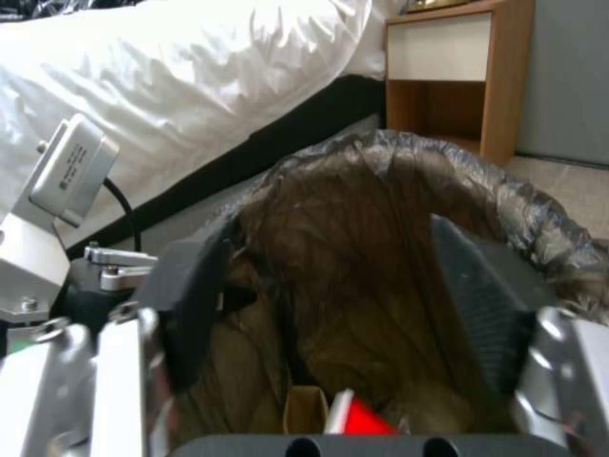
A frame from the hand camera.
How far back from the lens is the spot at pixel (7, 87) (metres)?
0.560 m
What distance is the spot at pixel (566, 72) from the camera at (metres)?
1.119 m
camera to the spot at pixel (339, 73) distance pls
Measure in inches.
40.1 in
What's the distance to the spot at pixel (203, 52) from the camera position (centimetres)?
74.4 cm
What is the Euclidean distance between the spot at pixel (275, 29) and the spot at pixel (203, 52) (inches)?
8.6 in
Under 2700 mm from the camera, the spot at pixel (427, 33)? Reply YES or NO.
YES
